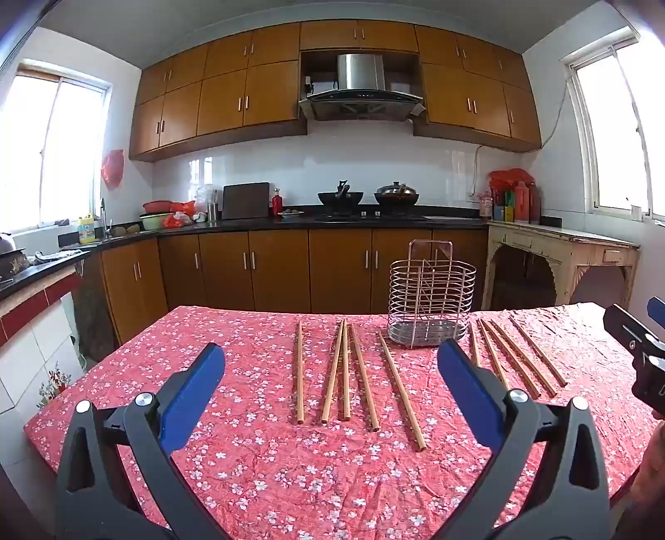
<question>Guess how far the red floral tablecloth at <291, 478> is from the lens. A rough figure will do. Use a full sentence.</question>
<answer>Judging by eye, the red floral tablecloth at <291, 478> is 17 centimeters from the camera.</answer>
<question>hey which is further back, pixel <378, 371> or pixel <378, 313>
Use a full sentence.</question>
<answer>Of pixel <378, 371> and pixel <378, 313>, the one farther from the camera is pixel <378, 313>.</answer>
<question>I'd like to know the distance between pixel <430, 381> and the red floral tablecloth at <291, 478>. A rough figure will do. Use a full sentence.</question>
<answer>Pixel <430, 381> and the red floral tablecloth at <291, 478> are 22 centimeters apart.</answer>
<question>Give the depth of pixel <430, 381> relative to the camera. A rough figure will do. Use a full sentence.</question>
<answer>Pixel <430, 381> has a depth from the camera of 31 centimeters.</answer>
<question>camera to pixel <193, 121> distance pls
A rough figure will do. Use a full sentence.</question>
<answer>The distance between the lens and pixel <193, 121> is 153 centimeters.</answer>
